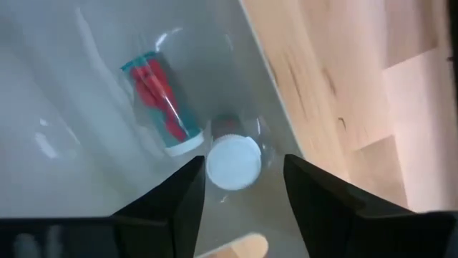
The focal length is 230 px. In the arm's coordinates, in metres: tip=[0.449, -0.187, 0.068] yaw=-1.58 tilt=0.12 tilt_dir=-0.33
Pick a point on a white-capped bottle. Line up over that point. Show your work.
White-capped bottle: at (234, 161)
Spot straight below the gripper: (250, 167)
Error right in the picture ≈ -0.008 m
Error up in the picture ≈ 0.003 m
Picture right, in the arm's axes = (cos(yaw), sin(yaw)) = (cos(-1.58), sin(-1.58)) = (-0.009, -1.000)
Picture up, in the arm's axes = (-sin(yaw), cos(yaw)) = (1.000, -0.009)
Move = error right * picture right + error up * picture up = -0.008 * (-0.009, -1.000) + 0.003 * (1.000, -0.009) = (0.003, 0.008) m
Goal = tip + move = (0.449, -0.187) + (0.003, 0.008) = (0.452, -0.179) m
Length of the move = sqrt(0.003^2 + 0.008^2) = 0.009 m
Lined up to begin with (within 0.02 m)? 0.009 < 0.02, so yes
